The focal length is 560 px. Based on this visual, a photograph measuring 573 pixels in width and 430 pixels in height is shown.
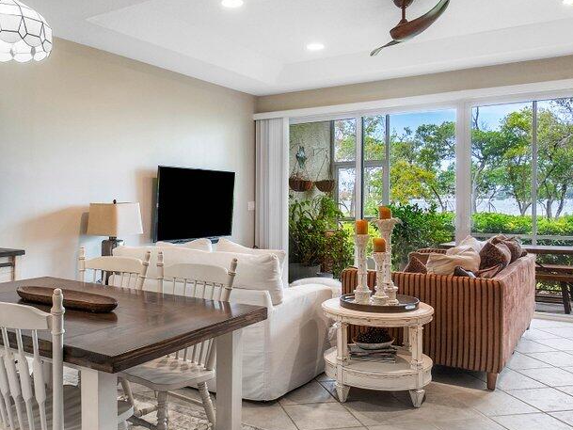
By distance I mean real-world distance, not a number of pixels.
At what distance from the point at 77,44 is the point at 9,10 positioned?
107 inches

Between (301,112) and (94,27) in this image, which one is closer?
(94,27)

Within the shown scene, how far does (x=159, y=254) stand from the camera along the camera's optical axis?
326cm

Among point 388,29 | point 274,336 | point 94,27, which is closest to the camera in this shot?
point 274,336

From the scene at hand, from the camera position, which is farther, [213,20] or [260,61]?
[260,61]

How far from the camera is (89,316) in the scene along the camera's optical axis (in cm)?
215

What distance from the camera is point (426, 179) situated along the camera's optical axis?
21.8 ft

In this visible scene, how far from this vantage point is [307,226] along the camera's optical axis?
24.5 feet

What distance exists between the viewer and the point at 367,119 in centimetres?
700

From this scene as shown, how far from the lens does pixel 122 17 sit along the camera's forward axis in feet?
15.1

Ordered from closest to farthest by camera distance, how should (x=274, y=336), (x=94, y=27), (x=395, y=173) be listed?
(x=274, y=336), (x=94, y=27), (x=395, y=173)

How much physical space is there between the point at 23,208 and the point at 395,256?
4.28m

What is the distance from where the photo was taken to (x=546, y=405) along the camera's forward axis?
139 inches

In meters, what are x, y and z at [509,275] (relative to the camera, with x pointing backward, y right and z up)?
(-3.97, 1.48, -0.41)

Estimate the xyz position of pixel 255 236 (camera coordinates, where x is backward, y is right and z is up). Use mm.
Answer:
(-7482, -441, -289)

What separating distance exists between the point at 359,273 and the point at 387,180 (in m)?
3.35

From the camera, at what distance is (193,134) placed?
631cm

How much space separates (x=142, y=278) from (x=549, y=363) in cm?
321

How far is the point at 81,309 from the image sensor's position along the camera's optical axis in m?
2.21

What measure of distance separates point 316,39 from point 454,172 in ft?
6.91

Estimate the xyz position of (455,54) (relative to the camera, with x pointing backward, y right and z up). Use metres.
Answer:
(-5.83, 1.67, 1.61)

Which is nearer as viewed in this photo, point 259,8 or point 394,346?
point 394,346

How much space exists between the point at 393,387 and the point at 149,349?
2.02 metres
